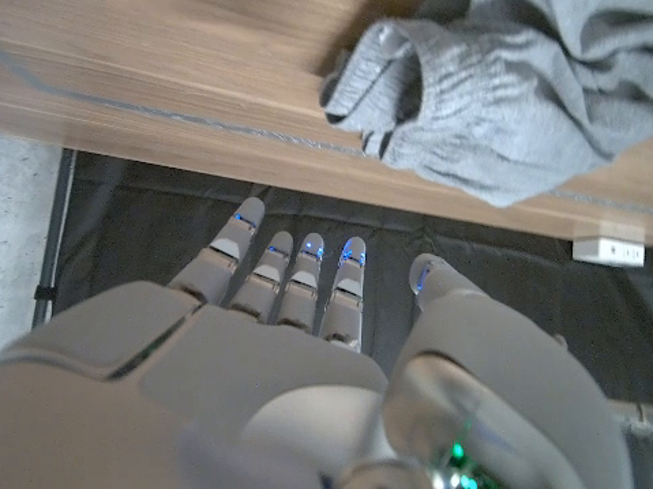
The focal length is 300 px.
Tell me the distance between point column 393, row 221 and the power strip at column 610, row 251. Report lengths in centimetres. Digits only.

56.5

I need to know: is the power strip at column 610, row 251 over 32cm from the camera? Write 1 for yes and 0 for no.

1

What distance separates point column 122, row 176 from the camera? Report lengths in centimetres. Digits only.

61.6

which is deeper point column 370, row 312 or point column 259, row 64

point column 370, row 312

How far is point column 259, row 64 from point column 89, row 23? Report lengths in centimetres. Digits only.

14.5

Judging from the image, how far is point column 370, row 312 from point column 17, row 224? Report lengths in centimetres. Digits only.

72.8

Estimate the distance between the camera and point column 152, row 218. Report lengths in centimetres. Digits only.

62.0

